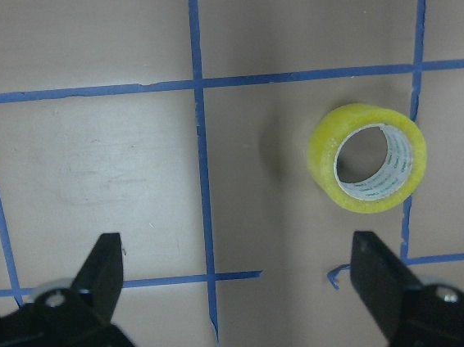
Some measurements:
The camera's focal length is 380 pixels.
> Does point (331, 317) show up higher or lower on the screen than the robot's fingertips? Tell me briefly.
Point (331, 317) is lower in the image.
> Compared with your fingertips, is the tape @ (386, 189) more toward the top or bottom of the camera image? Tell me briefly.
The tape @ (386, 189) is closer to the top edge than the fingertips.
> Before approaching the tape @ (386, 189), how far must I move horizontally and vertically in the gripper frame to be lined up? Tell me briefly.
You'd move 17.2 cm to the right and 5.4 cm down.
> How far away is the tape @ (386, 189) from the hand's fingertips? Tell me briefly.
I'd put it at 30.3 cm.
